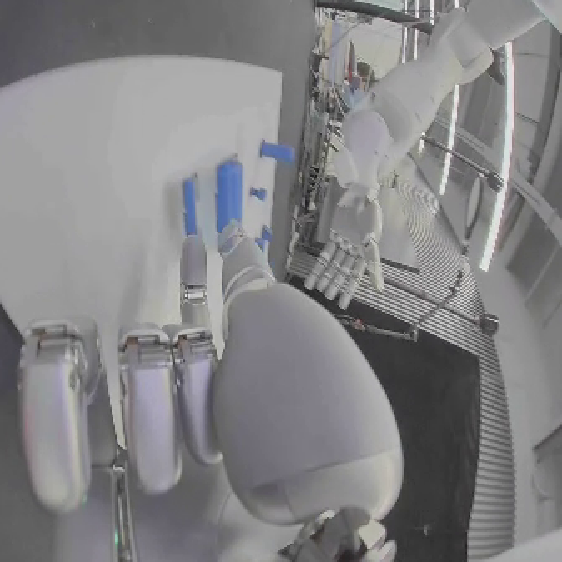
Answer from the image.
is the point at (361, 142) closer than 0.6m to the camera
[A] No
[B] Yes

B

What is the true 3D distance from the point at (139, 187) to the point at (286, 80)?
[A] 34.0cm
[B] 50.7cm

A

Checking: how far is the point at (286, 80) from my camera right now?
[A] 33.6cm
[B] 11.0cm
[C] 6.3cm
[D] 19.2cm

A

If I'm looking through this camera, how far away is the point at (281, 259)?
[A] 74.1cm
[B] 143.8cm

A

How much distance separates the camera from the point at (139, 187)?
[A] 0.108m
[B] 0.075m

A

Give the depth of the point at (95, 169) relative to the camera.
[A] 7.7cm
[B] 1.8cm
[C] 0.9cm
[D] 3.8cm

A

